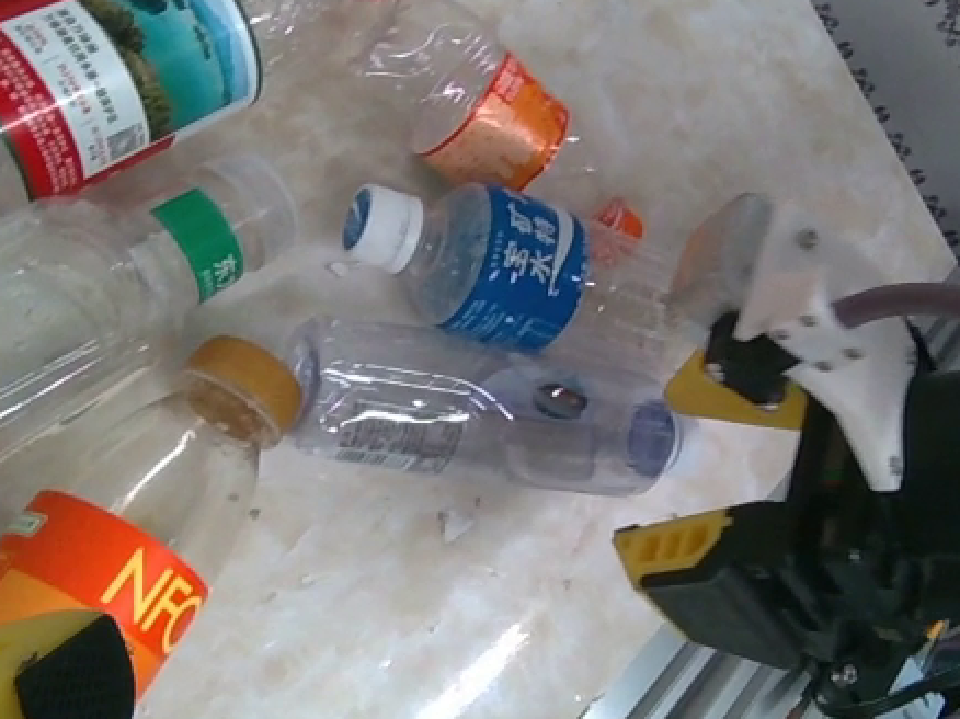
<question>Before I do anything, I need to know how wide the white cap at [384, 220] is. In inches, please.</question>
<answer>I'd estimate 1.1 inches.</answer>
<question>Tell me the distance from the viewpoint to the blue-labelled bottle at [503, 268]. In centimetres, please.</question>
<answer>The camera is 32.7 centimetres from the blue-labelled bottle at [503, 268].</answer>
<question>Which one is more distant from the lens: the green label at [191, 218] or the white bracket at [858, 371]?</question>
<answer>The more distant is the green label.</answer>
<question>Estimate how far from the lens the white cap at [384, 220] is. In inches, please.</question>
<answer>12.6 inches from the camera.</answer>
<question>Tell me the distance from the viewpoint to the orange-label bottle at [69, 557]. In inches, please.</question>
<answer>Close to 8.9 inches.</answer>
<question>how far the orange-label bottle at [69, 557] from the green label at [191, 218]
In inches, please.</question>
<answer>Around 4.4 inches.</answer>
